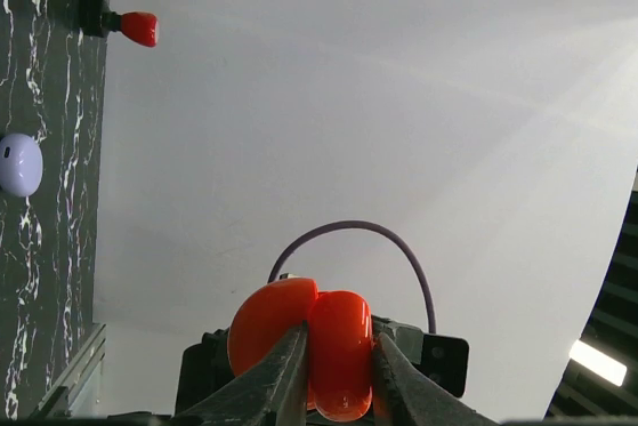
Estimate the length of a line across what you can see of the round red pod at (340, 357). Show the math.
Actual size ≈ 4.1 cm
Opposite edges: (340, 291), (340, 420)
Apparent size = 420 − 291 = 129 px
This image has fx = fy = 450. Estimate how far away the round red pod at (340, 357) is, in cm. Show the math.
Distance = focal length × actual size ÷ apparent size = 450 × 4.1 ÷ 129 = 14.3 cm
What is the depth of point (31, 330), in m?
0.448
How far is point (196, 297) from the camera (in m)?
0.763
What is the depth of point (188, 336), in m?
0.780
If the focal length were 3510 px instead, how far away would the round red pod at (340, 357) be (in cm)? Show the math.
Distance = focal length × actual size ÷ apparent size = 3510 × 4.1 ÷ 129 = 111.6 cm
